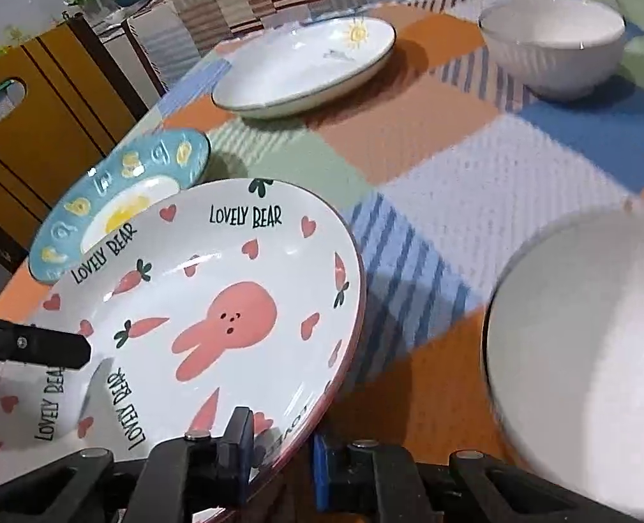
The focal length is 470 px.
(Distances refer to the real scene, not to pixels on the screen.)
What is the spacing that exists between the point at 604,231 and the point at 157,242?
0.20 metres

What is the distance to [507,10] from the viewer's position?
344 millimetres

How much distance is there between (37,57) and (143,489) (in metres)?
0.82

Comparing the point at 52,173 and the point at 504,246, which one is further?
the point at 52,173

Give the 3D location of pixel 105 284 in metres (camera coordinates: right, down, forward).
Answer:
(-0.111, 0.010, 0.227)

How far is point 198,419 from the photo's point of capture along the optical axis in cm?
16.9

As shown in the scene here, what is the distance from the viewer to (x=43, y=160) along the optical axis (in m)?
0.67

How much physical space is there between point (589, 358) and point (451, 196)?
0.14 meters

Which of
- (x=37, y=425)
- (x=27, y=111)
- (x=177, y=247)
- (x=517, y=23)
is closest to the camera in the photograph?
(x=37, y=425)

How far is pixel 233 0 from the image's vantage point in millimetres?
1386

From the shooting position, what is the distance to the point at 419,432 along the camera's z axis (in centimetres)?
19.3

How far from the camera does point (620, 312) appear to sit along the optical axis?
17.5 cm

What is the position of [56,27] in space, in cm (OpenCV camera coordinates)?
(-43.8, -41.9, 65.6)

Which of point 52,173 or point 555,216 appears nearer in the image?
point 555,216

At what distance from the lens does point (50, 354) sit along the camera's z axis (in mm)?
180

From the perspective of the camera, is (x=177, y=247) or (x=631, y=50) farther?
(x=631, y=50)

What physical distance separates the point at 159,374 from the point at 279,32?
623 mm

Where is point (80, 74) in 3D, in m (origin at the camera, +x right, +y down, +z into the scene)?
(-0.403, -0.336, 0.701)

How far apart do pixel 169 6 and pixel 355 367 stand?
164.8cm

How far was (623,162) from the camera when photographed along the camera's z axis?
25.9cm

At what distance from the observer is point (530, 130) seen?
0.31 meters

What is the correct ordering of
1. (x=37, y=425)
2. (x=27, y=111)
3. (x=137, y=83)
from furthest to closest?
(x=137, y=83) → (x=27, y=111) → (x=37, y=425)

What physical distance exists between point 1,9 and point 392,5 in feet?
7.92
